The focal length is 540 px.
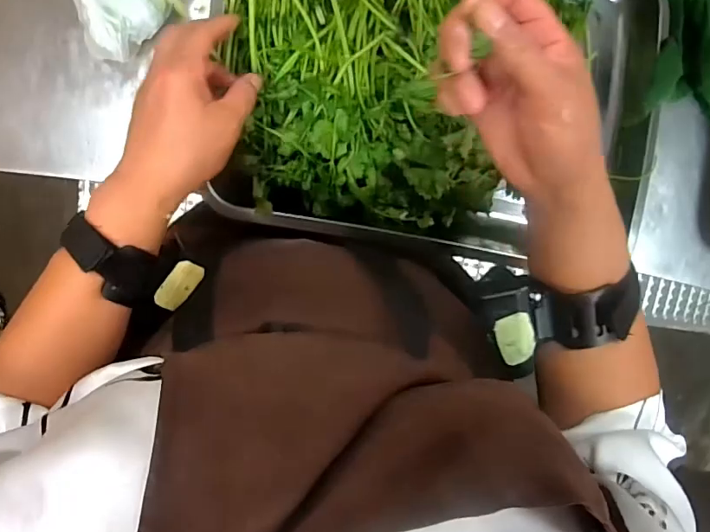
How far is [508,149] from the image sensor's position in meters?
0.285

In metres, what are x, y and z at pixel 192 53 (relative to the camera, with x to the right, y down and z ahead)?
(-0.097, -0.136, 0.306)

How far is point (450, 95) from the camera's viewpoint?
0.257m

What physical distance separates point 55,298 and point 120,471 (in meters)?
0.173

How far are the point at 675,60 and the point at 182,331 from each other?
0.475 metres

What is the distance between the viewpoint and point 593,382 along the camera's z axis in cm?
32.6

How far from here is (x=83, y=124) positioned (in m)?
0.429

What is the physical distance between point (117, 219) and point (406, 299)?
194 mm

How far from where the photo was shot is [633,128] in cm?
43.2

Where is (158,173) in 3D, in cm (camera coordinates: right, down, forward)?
(-11.3, -5.5, 29.3)

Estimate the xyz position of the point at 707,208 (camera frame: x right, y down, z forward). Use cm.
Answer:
(40.2, -6.2, 49.7)

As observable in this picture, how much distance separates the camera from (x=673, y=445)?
0.984 feet

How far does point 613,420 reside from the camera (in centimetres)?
30.4

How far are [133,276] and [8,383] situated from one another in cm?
10.3

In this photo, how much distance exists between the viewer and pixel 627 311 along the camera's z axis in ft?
0.948

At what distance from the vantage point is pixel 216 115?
309 millimetres
